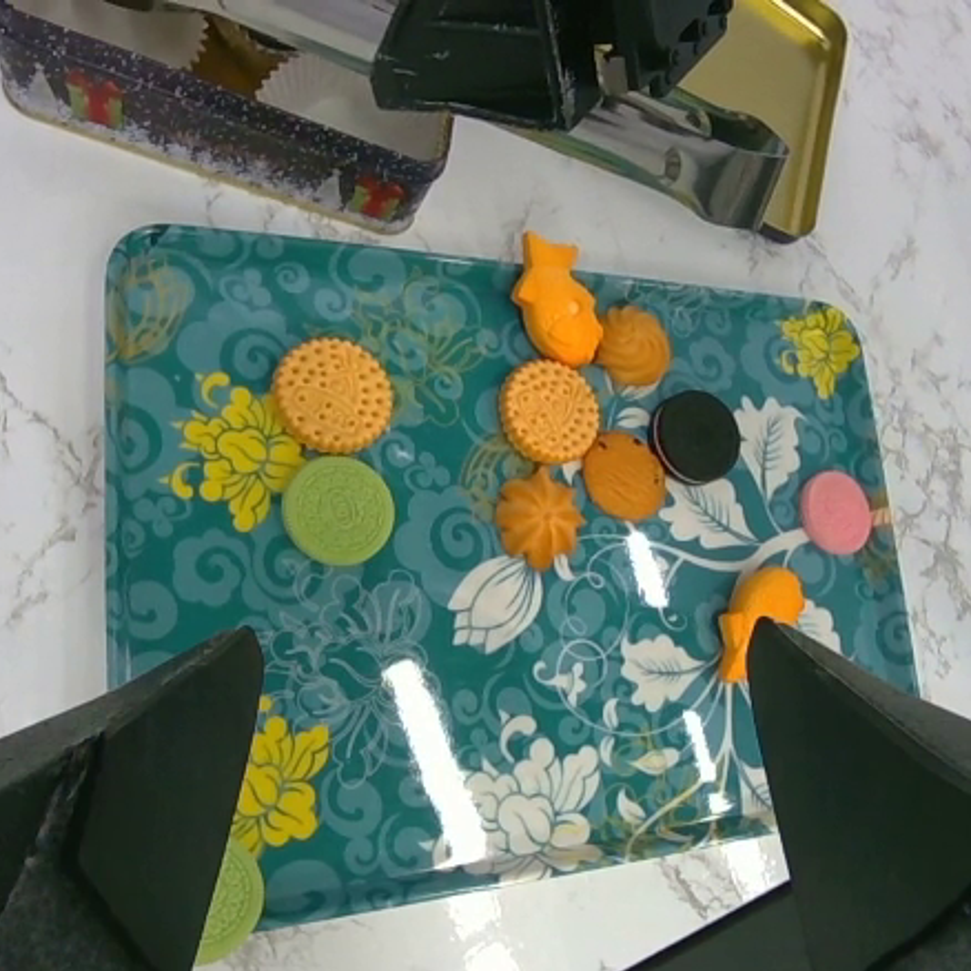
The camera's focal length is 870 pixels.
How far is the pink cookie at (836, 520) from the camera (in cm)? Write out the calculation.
Real span: about 4.3 cm
Opposite edges: (836, 473), (836, 553)
Span in pixels = 553 - 473 = 80 px
Depth = focal length * real span / span in pixels = 870 * 4.3 / 80 = 46.8 cm
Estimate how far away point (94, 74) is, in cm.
31.2
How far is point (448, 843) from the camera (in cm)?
34.5
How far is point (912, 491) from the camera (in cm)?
49.1
